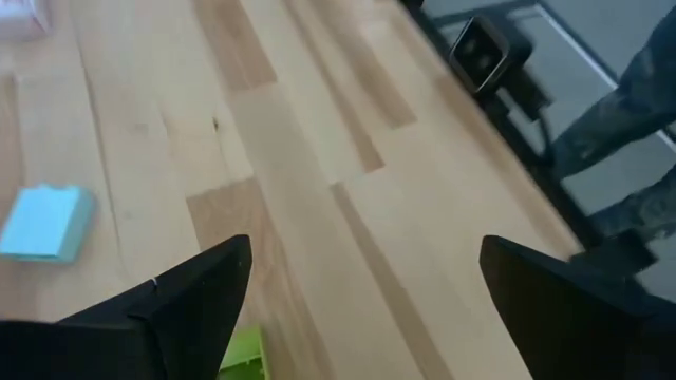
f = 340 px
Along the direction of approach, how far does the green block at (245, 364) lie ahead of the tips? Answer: 3 cm forward.
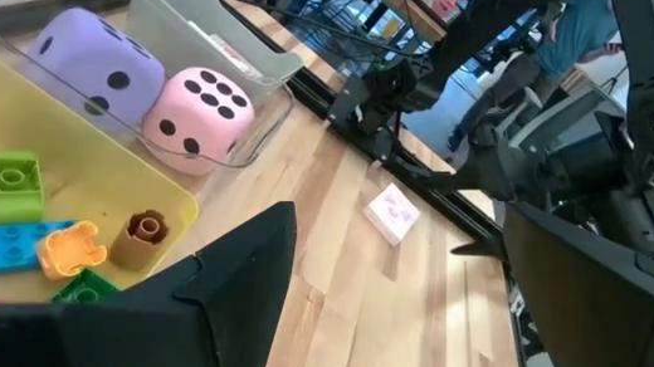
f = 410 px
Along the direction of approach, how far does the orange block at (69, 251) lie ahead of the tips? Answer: 14 cm forward.
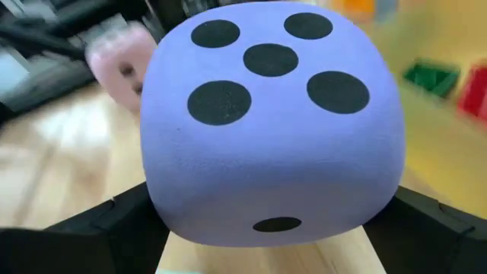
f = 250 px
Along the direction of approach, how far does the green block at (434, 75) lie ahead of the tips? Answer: 9 cm forward.
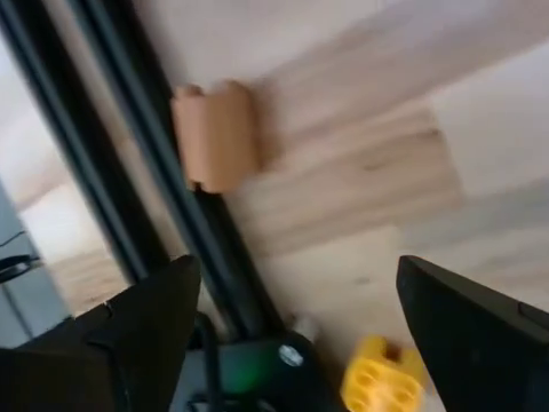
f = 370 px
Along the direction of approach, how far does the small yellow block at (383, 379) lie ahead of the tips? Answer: 3 cm forward.
